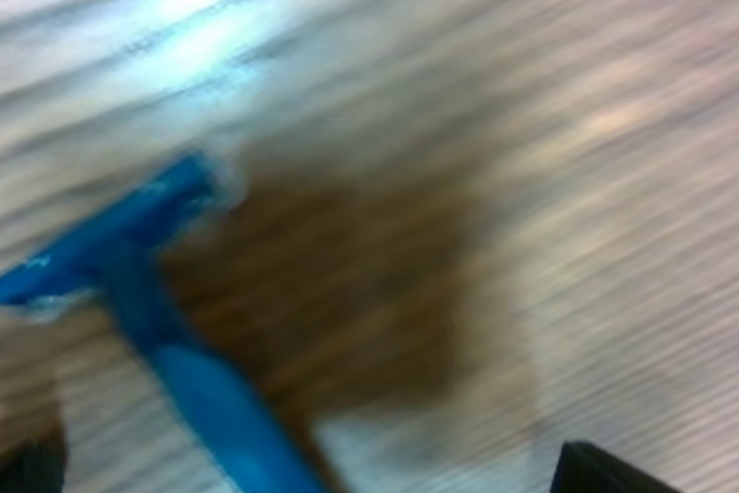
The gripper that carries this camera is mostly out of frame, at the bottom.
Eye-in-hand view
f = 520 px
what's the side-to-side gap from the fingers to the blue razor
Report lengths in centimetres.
Left by 3.3 centimetres
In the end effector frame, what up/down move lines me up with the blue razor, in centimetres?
Up by 3.9 centimetres
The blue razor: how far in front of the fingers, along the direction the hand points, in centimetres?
Approx. 0.7 centimetres
